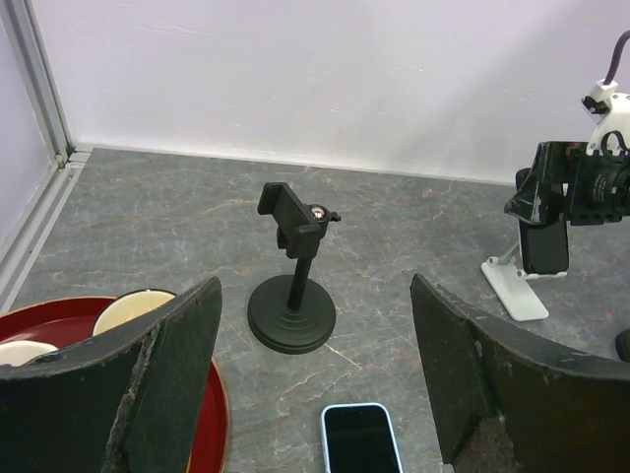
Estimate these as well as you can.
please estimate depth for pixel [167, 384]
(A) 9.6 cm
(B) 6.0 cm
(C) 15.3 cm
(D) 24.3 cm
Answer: A
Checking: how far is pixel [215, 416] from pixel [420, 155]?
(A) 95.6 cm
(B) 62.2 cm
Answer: B
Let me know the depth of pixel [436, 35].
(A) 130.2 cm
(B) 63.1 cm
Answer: B
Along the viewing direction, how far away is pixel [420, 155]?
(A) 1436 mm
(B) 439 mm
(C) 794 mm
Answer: C
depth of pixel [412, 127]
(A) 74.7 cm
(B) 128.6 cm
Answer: A
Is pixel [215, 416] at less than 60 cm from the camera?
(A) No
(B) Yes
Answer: B
